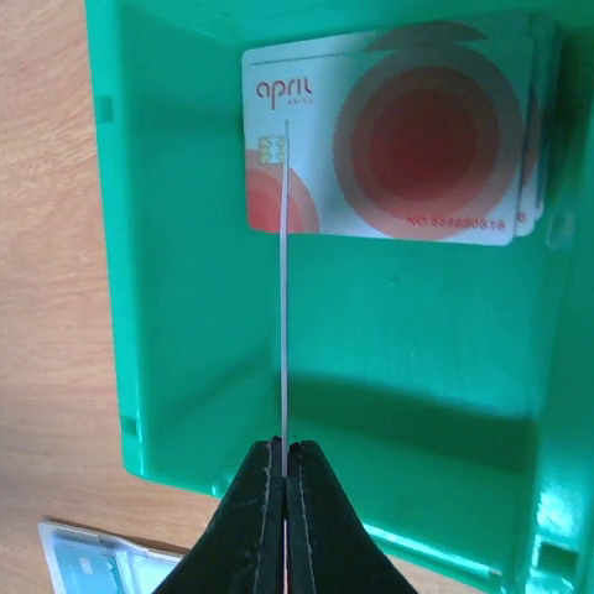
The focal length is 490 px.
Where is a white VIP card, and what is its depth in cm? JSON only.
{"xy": [406, 147], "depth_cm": 14.0}
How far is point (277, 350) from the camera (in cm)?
20.6
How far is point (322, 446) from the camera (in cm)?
19.6
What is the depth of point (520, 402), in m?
0.17
